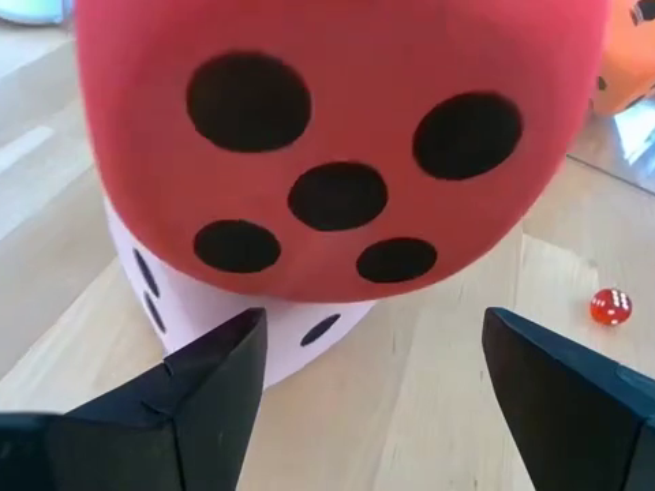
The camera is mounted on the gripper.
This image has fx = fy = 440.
Seen from the camera, the spot at column 153, row 138 lies at a depth of 6.4 centimeters.
The spot at column 273, row 242 is at a depth of 8.1 centimeters.
In camera coordinates, the spot at column 512, row 397 has a depth of 9.2 centimeters.
From the camera's viewpoint, the closer of the spot at column 307, row 194 and the spot at column 461, row 457 is the spot at column 307, row 194.
